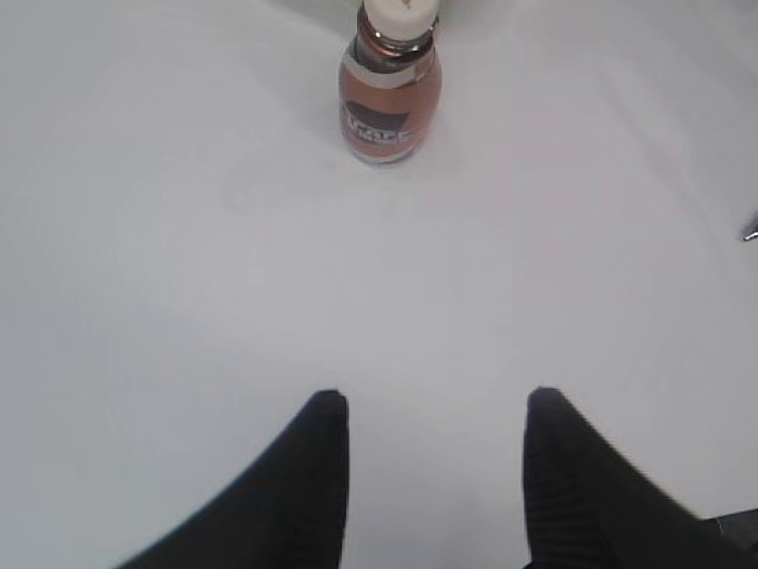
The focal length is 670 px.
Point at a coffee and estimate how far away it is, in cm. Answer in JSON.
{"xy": [391, 71], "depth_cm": 32.5}
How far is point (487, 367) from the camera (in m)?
0.429
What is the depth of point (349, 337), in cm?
42.3
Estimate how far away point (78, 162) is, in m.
0.422
